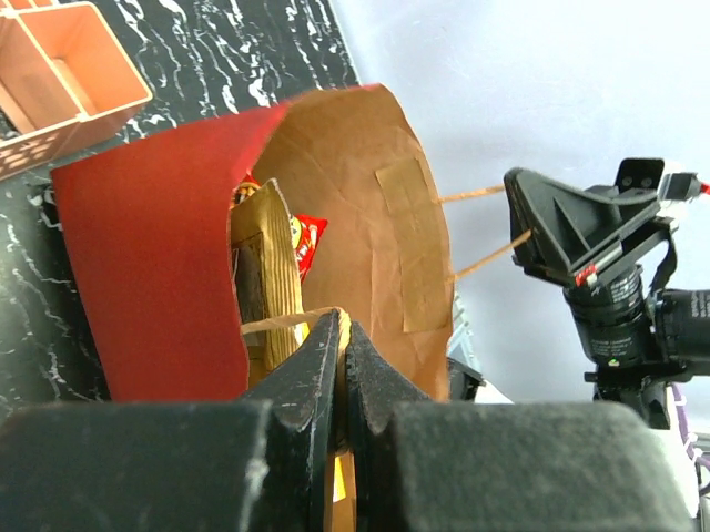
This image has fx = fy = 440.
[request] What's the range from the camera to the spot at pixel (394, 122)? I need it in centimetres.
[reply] It's roughly 31.4 cm from the lens.
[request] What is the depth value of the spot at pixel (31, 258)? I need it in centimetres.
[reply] 36.2 cm or so.
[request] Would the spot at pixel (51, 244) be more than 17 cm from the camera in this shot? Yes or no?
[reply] yes
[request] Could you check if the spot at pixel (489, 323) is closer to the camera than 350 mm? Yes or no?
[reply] no
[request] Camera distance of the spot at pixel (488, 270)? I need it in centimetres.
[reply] Roughly 79.5 cm.
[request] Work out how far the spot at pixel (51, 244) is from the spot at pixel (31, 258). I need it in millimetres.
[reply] I'd say 20 mm.
